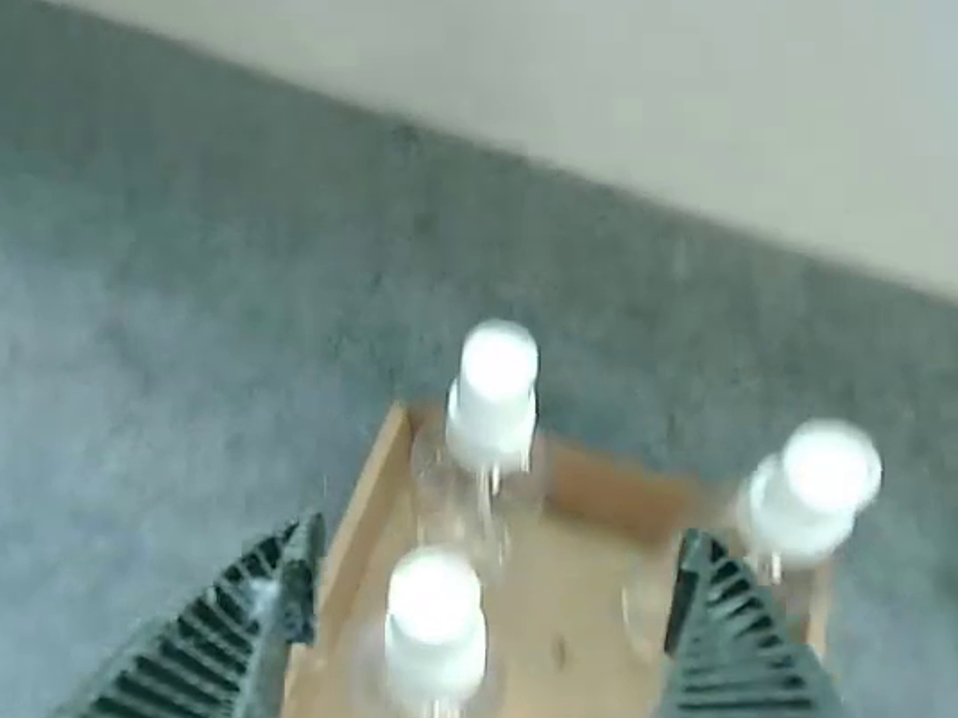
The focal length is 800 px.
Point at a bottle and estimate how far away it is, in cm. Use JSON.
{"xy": [479, 461], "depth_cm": 21.5}
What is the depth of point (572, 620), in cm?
29.1
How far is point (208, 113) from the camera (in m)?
0.426
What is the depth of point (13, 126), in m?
0.422
